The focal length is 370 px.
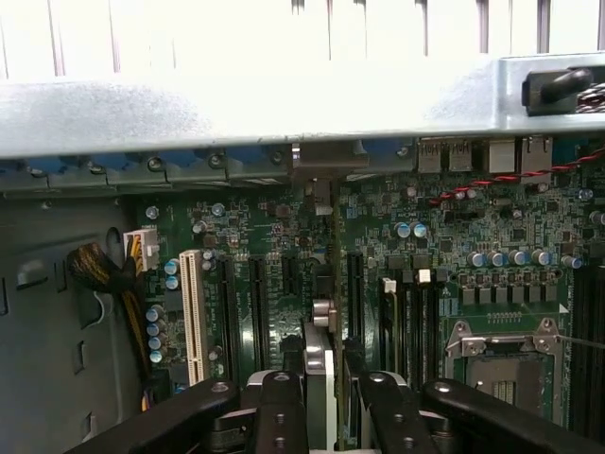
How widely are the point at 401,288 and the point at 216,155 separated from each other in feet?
0.482

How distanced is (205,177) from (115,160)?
27 millimetres

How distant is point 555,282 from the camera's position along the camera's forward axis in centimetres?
23.5

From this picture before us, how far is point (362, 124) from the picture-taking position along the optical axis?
0.264ft

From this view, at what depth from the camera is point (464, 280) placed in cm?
23.4

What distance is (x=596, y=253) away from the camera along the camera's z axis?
0.227 metres

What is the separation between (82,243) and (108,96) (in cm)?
13.4

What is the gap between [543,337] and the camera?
0.766 ft

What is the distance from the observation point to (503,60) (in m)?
0.079

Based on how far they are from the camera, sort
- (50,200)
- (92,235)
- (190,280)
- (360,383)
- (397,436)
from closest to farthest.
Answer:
(397,436) < (360,383) < (50,200) < (92,235) < (190,280)

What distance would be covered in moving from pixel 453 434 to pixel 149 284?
198 mm

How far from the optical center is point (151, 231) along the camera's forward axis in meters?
0.225

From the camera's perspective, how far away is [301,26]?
240mm

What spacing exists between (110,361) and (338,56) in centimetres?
23.2

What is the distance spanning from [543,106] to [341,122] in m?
0.044

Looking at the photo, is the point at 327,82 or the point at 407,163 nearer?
the point at 327,82

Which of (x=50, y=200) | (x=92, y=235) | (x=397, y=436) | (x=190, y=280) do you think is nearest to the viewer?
(x=397, y=436)

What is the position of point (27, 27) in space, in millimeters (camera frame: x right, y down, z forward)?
(-179, -133, 241)

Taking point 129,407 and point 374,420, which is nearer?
point 374,420

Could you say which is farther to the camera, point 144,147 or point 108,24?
point 108,24

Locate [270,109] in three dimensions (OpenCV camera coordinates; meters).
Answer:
(-0.007, -0.026, 0.080)

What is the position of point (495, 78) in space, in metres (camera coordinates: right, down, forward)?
(0.042, -0.033, 0.079)

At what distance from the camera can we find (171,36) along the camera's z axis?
0.790 feet
